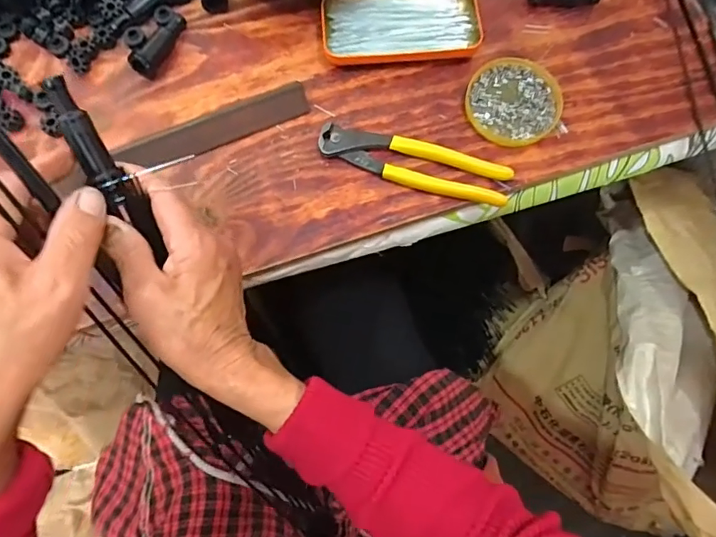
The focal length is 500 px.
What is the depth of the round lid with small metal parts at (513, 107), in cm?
45.5
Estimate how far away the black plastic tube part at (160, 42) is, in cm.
45.9
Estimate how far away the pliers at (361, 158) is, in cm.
43.0
